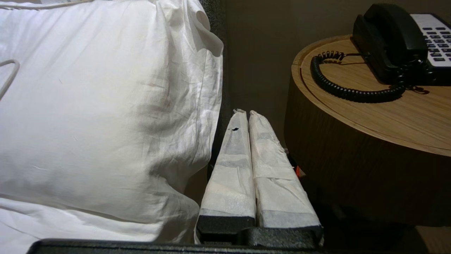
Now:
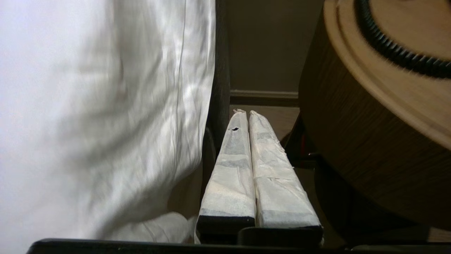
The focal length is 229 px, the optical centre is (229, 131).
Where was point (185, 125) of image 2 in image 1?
[201, 132]
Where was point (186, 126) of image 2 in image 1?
[201, 133]
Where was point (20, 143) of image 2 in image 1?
[118, 114]
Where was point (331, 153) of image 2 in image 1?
[309, 168]
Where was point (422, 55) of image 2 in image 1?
[350, 89]
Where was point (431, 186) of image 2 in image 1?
[372, 171]
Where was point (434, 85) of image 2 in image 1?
[361, 106]
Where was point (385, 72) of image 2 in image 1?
[330, 99]
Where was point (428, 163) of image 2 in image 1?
[363, 150]
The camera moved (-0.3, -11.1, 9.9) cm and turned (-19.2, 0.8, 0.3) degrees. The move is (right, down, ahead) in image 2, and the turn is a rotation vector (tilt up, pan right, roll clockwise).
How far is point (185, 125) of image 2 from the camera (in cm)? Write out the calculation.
Match in image 1: (201, 132)
Lens distortion: small
Corrected for the turn = (201, 132) rotated by (19.2, -0.8, -0.3) degrees = (196, 52)
Parallax in y = 52 - 125 = -73 px
Pixels from centre = 52 - 131 = -79 px
Depth = (focal length * move down - pixels from centre * move ahead) / parallax = (229 * (-11.1) - (-79) * 9.9) / (-73) = (-2541.9 - (-782.1)) / (-73) = -1759.8 / (-73) = 24.1 cm
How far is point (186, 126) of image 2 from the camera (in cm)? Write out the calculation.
Match in image 1: (201, 133)
Lens distortion: small
Corrected for the turn = (201, 133) rotated by (19.2, -0.8, -0.3) degrees = (196, 54)
Parallax in y = 54 - 126 = -72 px
Pixels from centre = 54 - 131 = -77 px
Depth = (focal length * move down - pixels from centre * move ahead) / parallax = (229 * (-11.1) - (-77) * 9.9) / (-72) = (-2541.9 - (-762.3)) / (-72) = -1779.6 / (-72) = 24.7 cm
